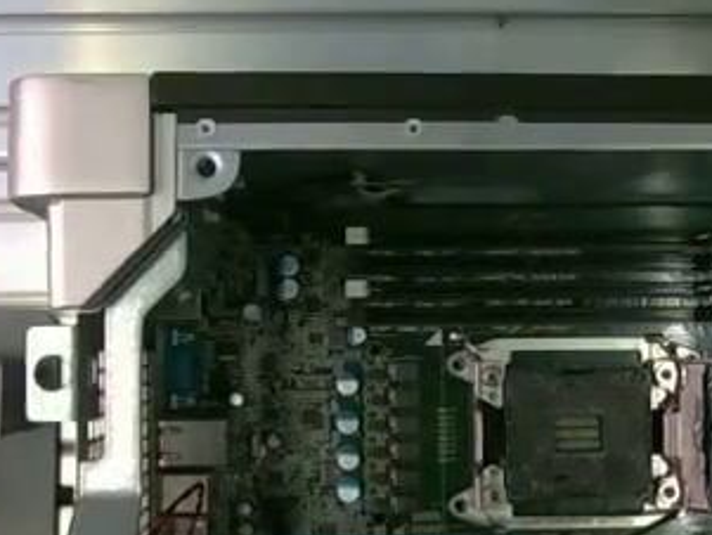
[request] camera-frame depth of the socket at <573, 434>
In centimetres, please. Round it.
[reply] 37
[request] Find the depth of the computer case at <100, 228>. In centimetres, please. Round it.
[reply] 23
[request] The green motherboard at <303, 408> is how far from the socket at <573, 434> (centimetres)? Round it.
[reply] 11
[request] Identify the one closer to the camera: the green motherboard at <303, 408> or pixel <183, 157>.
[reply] pixel <183, 157>
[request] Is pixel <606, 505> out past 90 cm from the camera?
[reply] no
